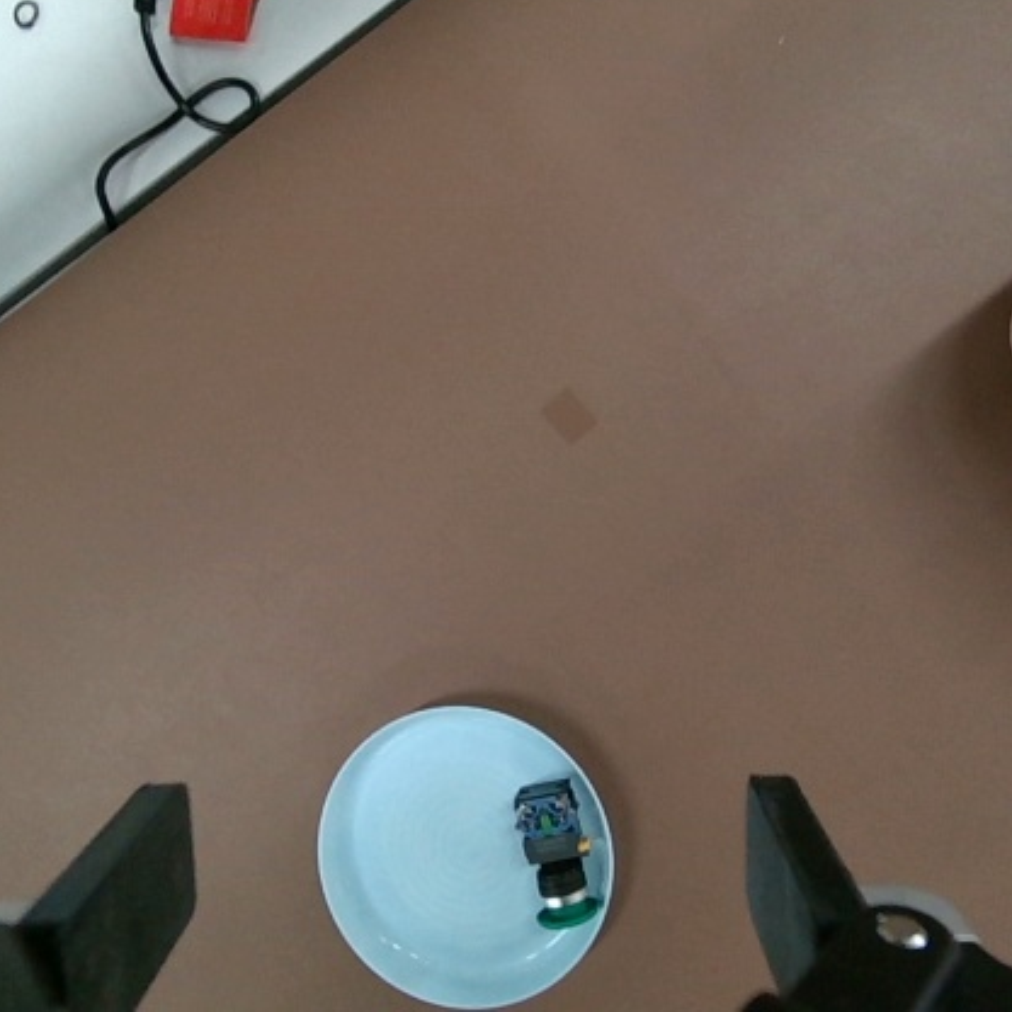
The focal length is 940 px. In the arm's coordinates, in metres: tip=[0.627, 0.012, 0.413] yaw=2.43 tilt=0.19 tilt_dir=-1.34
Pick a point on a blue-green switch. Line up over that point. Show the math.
Blue-green switch: pixel (556, 838)
Spot straight below the gripper: (623, 553)
Offset right in the picture ≈ -0.041 m
Offset up in the picture ≈ -0.167 m
Picture right, in the arm's axes = (cos(yaw), sin(yaw)) = (cos(2.43), sin(2.43)) = (-0.757, 0.653)
Picture up, in the arm's axes = (-sin(yaw), cos(yaw)) = (-0.653, -0.757)
Move = offset right × picture right + offset up × picture up = -0.041 × (-0.757, 0.653) + (-0.167) × (-0.653, -0.757) = (0.140, 0.100) m
Goal = tip + move = (0.627, 0.012) + (0.140, 0.100) = (0.767, 0.112) m
Distance to move = √(0.140² + 0.100²) = 0.172 m
Lined up to begin with (within 0.02 m)? 0.172 ≥ 0.02, so no
